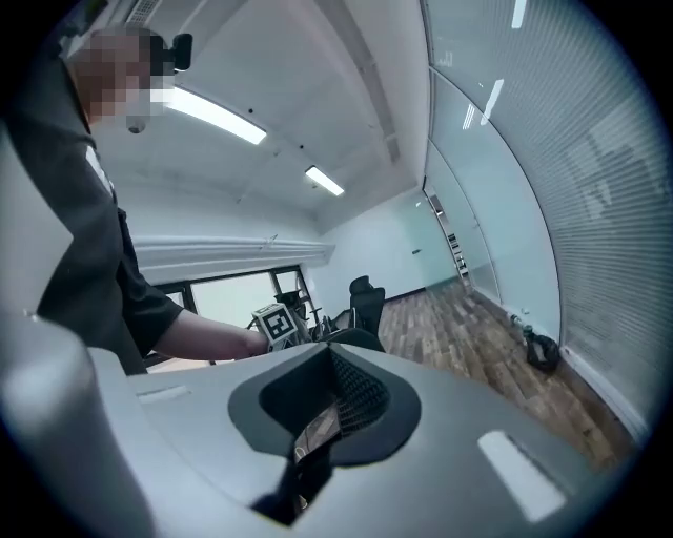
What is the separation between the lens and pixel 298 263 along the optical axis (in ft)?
13.512

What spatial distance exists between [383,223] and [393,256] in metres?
0.922

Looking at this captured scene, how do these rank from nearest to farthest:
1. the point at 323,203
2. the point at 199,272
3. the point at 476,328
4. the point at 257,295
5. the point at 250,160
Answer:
the point at 476,328 < the point at 199,272 < the point at 250,160 < the point at 257,295 < the point at 323,203

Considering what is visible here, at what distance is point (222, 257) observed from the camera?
7.120 feet

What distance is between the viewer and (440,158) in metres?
1.687

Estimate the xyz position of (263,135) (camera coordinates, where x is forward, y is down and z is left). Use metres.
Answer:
(1.435, -1.539, 0.811)

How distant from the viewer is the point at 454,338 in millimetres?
1466

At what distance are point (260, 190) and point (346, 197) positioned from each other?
2432mm

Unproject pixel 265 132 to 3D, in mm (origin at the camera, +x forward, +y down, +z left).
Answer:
(1425, -1557, 784)

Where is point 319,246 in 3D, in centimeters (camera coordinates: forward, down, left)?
(404.6, -54.4, 37.0)

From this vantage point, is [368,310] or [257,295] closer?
[368,310]

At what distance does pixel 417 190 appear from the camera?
138.84 inches

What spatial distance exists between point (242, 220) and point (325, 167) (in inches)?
82.51

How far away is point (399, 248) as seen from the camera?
382.6 cm

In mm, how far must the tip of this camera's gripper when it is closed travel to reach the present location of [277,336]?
228

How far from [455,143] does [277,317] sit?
2.157 m

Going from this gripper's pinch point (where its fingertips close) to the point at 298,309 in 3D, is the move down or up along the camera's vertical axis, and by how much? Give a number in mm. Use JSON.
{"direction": "down", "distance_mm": 411}

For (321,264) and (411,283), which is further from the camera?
(321,264)

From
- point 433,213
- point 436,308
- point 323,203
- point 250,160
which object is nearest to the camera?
point 250,160

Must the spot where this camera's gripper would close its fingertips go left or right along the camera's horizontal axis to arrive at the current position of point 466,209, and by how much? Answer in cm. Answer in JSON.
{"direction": "right", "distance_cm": 177.1}

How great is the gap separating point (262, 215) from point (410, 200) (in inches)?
139.40

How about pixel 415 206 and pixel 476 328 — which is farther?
pixel 415 206

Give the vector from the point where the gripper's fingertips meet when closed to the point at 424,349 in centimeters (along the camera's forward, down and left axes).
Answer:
(147.5, 90.1, -106.3)

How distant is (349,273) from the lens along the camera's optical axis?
175.11 inches

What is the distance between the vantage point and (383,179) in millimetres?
3895

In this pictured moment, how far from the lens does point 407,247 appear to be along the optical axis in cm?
372.6

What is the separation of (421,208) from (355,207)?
5.709 feet
